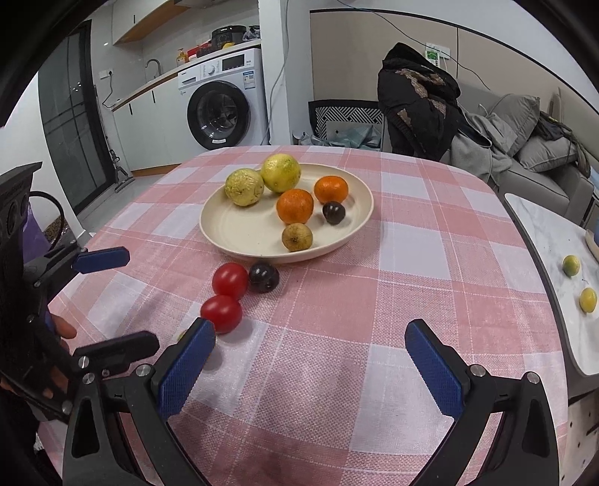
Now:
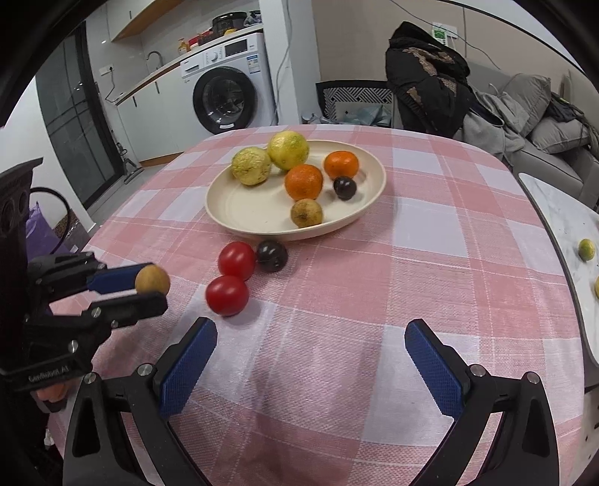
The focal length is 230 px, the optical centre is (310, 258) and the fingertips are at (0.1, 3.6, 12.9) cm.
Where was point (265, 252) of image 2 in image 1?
[258, 274]
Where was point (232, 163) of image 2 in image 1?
[226, 184]
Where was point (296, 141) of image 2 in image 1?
[289, 164]
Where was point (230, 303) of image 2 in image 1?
[223, 321]
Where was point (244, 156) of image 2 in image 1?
[238, 177]
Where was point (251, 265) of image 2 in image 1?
[243, 285]
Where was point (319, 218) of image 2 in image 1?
[309, 242]
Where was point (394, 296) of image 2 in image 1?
[379, 317]
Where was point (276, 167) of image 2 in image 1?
[268, 189]
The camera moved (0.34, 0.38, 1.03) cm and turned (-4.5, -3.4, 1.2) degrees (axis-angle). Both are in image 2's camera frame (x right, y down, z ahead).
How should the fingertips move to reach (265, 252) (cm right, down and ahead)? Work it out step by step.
Match in image 1: (258, 274)
Lens distortion: small
Without the rotation = (258, 274) rotated by (4.5, 3.4, -1.2) degrees = (272, 257)
Parallax in x = 272 - 265 = 7 px, too small to triangulate
Depth by eye: about 16.7 cm
Right of the camera = (x - centre x) * depth / focal length = (265 - 310) * 16.7 / 230 = -3.3 cm
Down from the camera = (y - centre y) * depth / focal length = (252 - 258) * 16.7 / 230 = -0.4 cm
Offset = (right, down, depth) - fingertips = (-3.3, -0.4, 16.7) - (0.1, 3.6, 12.9) = (-3.4, -4.0, 3.8) cm
Between the fingers? no
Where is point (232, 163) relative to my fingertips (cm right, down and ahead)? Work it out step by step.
Match in image 1: (226, 184)
Lens distortion: too large to triangulate
Depth by eye: about 24.6 cm
Right of the camera: about -9.3 cm
Down from the camera: about -11.3 cm
Offset = (right, down, depth) - fingertips = (-9.3, -11.3, 24.6) - (0.1, 3.6, 12.9) = (-9.4, -14.9, 11.7) cm
Between the fingers? no
